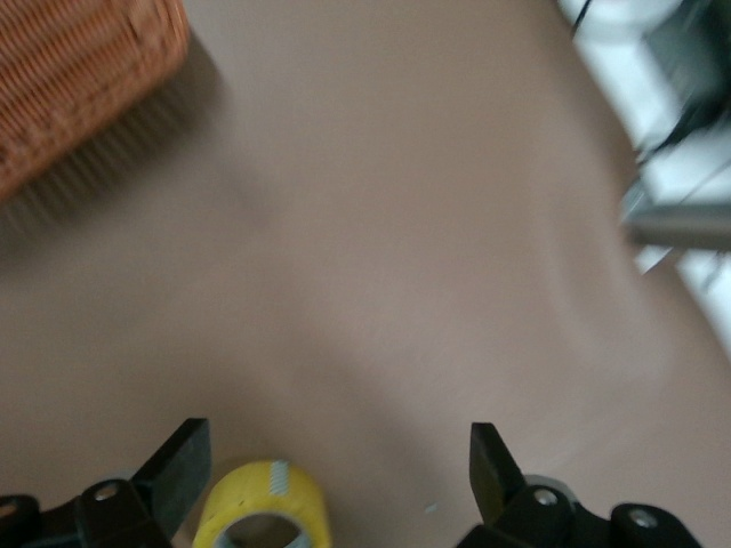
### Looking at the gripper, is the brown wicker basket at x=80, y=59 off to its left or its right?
Left

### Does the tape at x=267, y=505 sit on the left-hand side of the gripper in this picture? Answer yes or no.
Yes

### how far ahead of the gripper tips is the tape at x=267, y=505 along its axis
About 17.1 centimeters

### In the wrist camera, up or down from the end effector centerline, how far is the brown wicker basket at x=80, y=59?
20.7 centimeters up

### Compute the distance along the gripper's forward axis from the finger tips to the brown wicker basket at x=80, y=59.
About 17.3 centimeters

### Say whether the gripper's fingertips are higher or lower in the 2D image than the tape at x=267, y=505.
Higher

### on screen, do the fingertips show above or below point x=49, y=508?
Above

